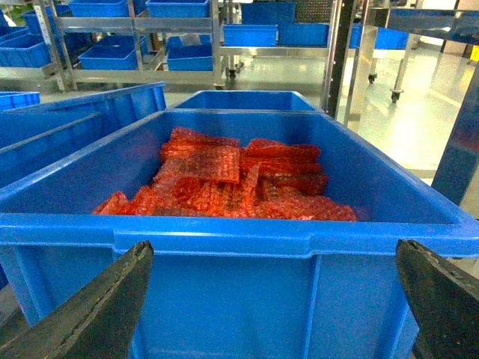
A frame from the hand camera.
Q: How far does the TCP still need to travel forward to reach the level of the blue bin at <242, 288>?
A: Approximately 0.074 meters
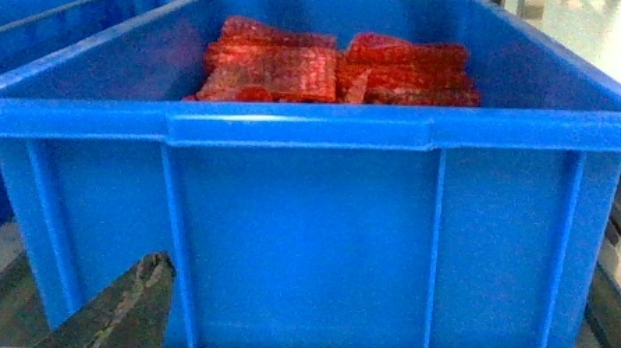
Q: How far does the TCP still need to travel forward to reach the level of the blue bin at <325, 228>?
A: Approximately 0.161 meters
